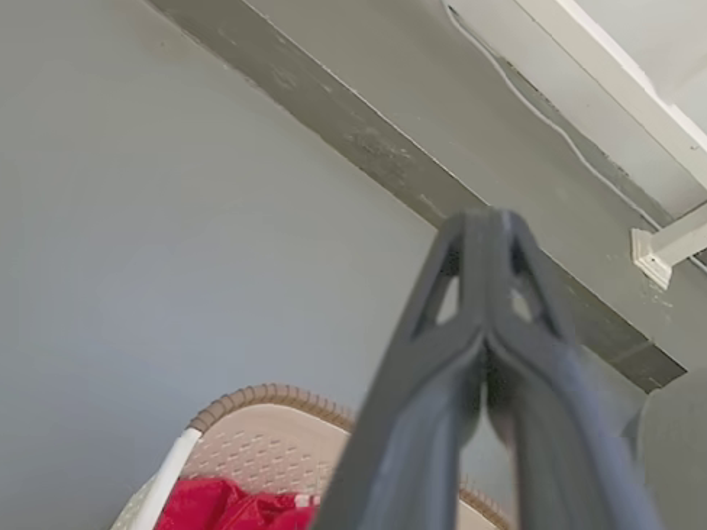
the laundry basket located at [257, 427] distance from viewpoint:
0.459 meters
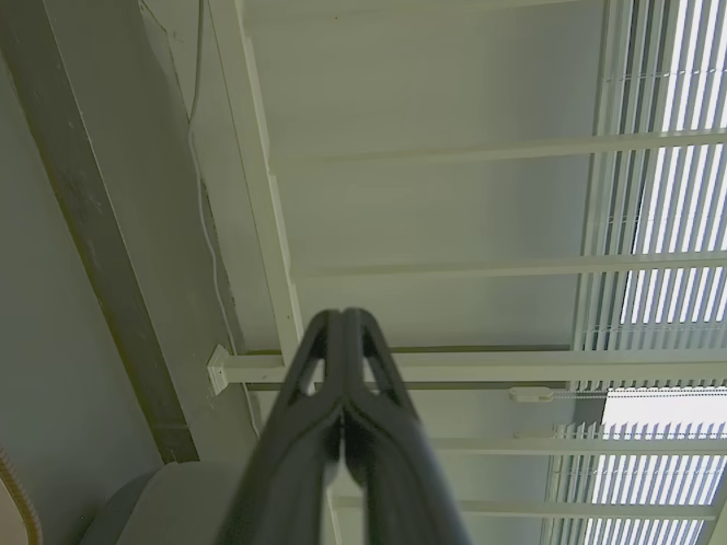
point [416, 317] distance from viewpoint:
1.153 meters
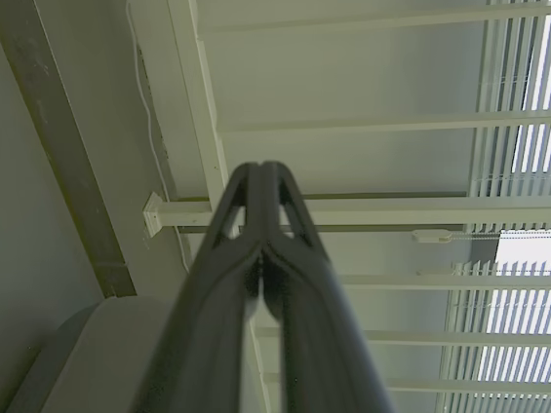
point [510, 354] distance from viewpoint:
1.279 meters
